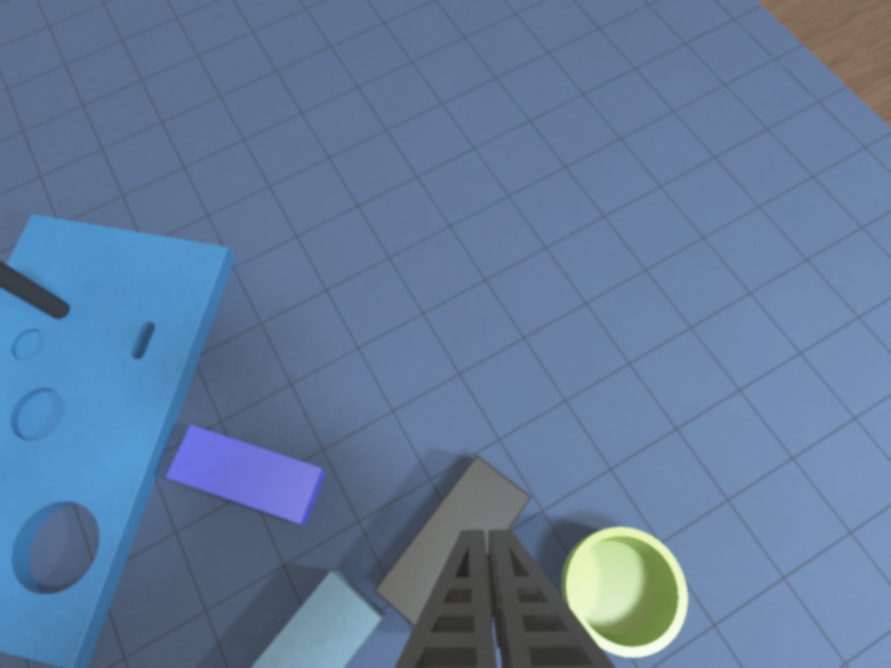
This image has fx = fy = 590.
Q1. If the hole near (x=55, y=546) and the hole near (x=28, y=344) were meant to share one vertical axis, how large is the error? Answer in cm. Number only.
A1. 10.4

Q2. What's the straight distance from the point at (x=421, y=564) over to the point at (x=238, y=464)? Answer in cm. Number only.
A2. 9.9

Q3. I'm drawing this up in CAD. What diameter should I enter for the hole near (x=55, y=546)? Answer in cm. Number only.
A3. 4.0

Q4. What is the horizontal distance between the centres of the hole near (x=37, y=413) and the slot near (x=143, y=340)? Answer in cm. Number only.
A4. 5.9

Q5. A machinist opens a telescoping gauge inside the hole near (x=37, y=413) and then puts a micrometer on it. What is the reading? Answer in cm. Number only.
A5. 2.6

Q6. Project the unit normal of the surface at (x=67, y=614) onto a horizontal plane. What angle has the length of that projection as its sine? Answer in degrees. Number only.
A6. 0

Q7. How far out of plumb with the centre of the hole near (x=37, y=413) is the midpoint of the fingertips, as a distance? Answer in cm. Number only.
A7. 22.1

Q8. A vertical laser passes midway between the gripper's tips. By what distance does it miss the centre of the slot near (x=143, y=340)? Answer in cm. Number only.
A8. 19.5

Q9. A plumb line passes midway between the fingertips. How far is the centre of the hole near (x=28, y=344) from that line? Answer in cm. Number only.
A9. 24.7

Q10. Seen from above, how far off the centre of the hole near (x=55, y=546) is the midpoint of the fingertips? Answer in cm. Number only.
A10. 18.9

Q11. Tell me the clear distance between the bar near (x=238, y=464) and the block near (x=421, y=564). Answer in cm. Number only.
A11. 4.5

